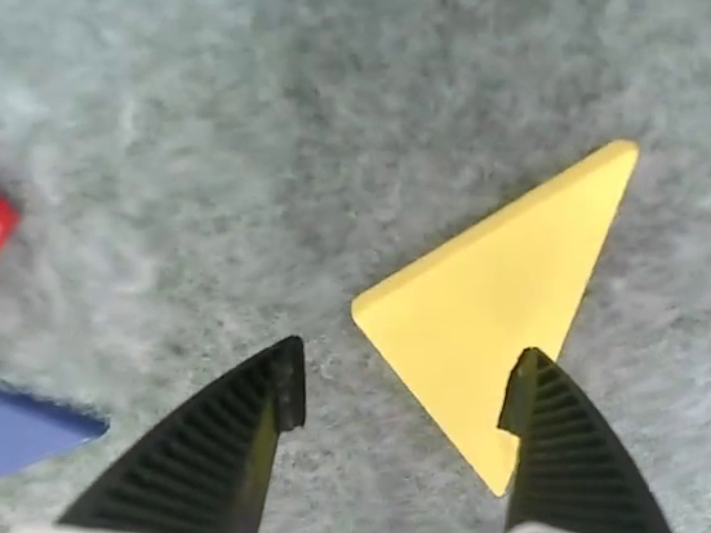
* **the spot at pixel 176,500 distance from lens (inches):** 3.3
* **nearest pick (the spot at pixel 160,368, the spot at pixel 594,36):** spot at pixel 594,36
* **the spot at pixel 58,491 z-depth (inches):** 6.9
